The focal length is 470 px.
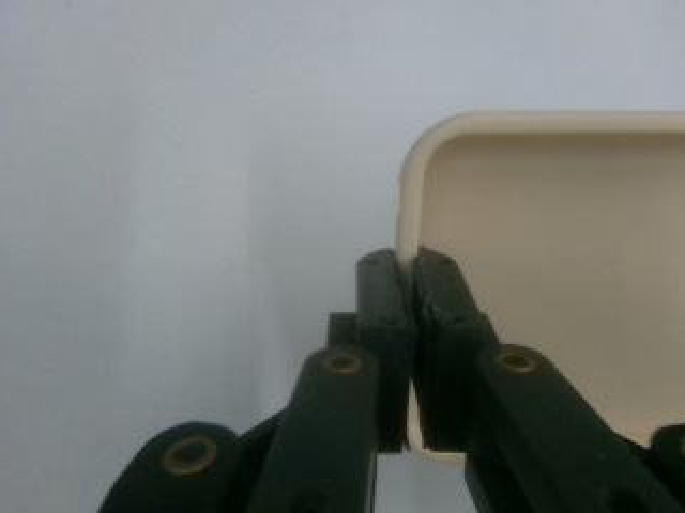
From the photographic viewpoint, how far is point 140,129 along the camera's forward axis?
0.170m

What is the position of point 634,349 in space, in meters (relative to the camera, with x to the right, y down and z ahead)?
(0.062, 0.020, 0.096)

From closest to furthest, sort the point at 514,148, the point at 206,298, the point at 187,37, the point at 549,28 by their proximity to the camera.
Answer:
the point at 514,148
the point at 206,298
the point at 187,37
the point at 549,28

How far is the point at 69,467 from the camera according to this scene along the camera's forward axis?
138 mm

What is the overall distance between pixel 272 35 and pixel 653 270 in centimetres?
16.7

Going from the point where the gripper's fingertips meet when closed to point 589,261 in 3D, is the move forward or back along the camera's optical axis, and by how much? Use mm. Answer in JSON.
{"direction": "back", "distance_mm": 19}

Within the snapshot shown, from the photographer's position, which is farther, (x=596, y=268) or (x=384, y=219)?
(x=384, y=219)

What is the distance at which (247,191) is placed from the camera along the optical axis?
0.174 metres

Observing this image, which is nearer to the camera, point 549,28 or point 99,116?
point 99,116

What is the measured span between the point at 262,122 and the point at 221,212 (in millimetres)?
40

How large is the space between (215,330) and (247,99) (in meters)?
0.090

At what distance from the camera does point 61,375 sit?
144 millimetres

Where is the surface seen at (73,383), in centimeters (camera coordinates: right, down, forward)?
(-8.2, 3.9, 14.5)

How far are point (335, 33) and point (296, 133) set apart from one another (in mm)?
54

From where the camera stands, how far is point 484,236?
0.306 feet

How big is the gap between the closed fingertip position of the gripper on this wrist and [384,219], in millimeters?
76

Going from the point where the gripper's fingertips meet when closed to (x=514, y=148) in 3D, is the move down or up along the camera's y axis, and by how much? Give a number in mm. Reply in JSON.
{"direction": "up", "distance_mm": 28}

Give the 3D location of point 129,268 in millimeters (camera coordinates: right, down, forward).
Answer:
(-71, 4, 157)

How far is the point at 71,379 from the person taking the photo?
14.5cm

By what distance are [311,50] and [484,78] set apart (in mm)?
83

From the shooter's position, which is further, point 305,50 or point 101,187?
point 305,50

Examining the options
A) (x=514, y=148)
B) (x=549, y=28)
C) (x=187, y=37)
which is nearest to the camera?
(x=514, y=148)

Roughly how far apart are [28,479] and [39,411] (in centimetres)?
1.8

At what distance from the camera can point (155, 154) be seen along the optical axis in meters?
0.169

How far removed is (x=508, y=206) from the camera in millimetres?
91

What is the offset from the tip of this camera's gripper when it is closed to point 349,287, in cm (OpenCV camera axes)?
(-1.0, 0.5, 6.3)

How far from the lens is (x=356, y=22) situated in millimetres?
207
